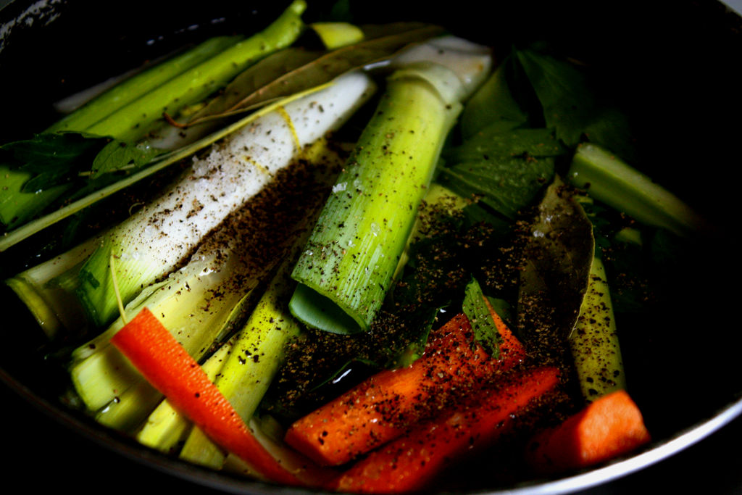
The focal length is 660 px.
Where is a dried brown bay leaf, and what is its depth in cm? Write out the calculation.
Position in the image: (553, 273)
Edge pixels: (543, 358), (565, 185)
Span in the image = sqrt((565 - 543)^2 + (358 - 185)^2) = 174 px
Physical span ≈ 5.2 cm
Depth = focal length * physical span / span in the image = 660 * 5.2 / 174 = 19.7 cm
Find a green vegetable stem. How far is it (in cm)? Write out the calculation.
Position in the image: (381, 191)
Edge pixels: (317, 327), (453, 40)
Span in the image = sqrt((453 - 317)^2 + (327 - 40)^2) = 318 px
Physical span ≈ 9.7 cm
Depth = focal length * physical span / span in the image = 660 * 9.7 / 318 = 20.1 cm
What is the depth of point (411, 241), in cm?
21.1
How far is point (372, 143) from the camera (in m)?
0.215
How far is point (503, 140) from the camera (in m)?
0.230
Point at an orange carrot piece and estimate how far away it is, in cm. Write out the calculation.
Position in the image: (403, 394)
Edge pixels: (298, 450), (512, 334)
Span in the image = sqrt((512 - 298)^2 + (450 - 334)^2) = 243 px
Physical span ≈ 6.4 cm
Depth = focal length * physical span / span in the image = 660 * 6.4 / 243 = 17.4 cm
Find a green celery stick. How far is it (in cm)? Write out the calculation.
Position in the image: (597, 339)
Edge pixels: (594, 257), (598, 396)
Span in the image = sqrt((598 - 594)^2 + (396 - 257)^2) = 139 px
Physical span ≈ 3.9 cm
Depth = focal length * physical span / span in the image = 660 * 3.9 / 139 = 18.5 cm
